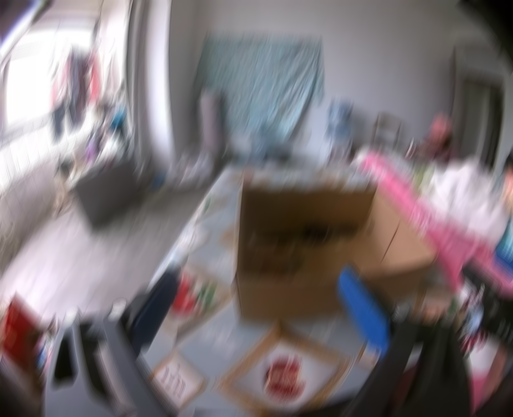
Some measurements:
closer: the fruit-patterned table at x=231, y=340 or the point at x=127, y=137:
fruit-patterned table at x=231, y=340
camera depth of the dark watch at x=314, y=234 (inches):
16
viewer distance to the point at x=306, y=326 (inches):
9
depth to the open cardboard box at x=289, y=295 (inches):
8
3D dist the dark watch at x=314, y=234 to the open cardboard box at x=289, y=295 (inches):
9
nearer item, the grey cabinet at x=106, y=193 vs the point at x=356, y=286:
point at x=356, y=286
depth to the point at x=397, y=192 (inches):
22
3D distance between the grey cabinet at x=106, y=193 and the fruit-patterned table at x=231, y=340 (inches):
51
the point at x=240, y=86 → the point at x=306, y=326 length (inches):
80
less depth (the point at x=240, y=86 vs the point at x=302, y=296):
point at x=302, y=296
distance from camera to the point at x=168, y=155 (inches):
60
